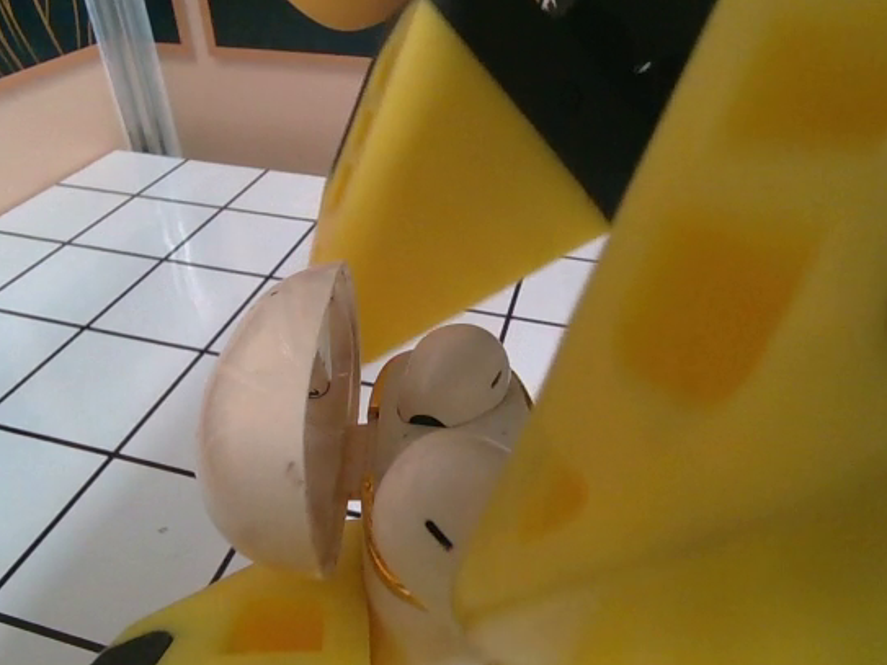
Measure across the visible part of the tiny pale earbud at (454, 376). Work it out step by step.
Actual size ≈ 1.4 cm
Edge pixels: (407, 366), (507, 388)
Apparent size = √((507 − 407)² + (388 − 366)²) = 102 px
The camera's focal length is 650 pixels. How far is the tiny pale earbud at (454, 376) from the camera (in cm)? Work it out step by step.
Depth = focal length × actual size ÷ apparent size = 650 × 1.4 ÷ 102 = 8.9 cm
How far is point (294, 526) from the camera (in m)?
0.065
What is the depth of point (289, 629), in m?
0.068
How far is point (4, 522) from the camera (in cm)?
34.2
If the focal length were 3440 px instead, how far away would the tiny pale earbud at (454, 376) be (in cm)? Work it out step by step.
Depth = focal length × actual size ÷ apparent size = 3440 × 1.4 ÷ 102 = 47.2 cm
